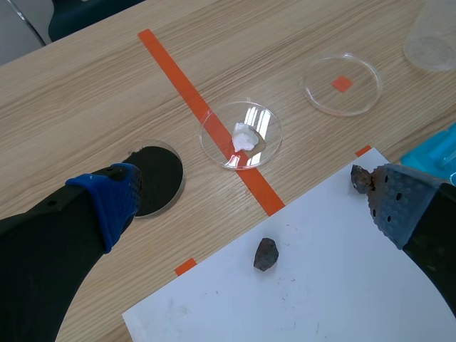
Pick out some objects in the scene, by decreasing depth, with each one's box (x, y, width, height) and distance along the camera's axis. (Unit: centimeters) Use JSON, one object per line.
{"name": "clear petri dish", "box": [303, 53, 80, 63], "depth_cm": 33.3}
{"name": "clear petri dish", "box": [200, 101, 82, 69], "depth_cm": 31.8}
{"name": "clear plastic cup", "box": [404, 0, 52, 71], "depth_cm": 31.1}
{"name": "petri dish with black powder", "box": [122, 140, 63, 78], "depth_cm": 29.8}
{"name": "white cotton piece", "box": [232, 123, 27, 29], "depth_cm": 29.2}
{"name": "blue plastic tray", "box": [401, 123, 55, 57], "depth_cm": 26.4}
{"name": "white paper sheet", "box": [123, 164, 333, 178], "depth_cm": 24.3}

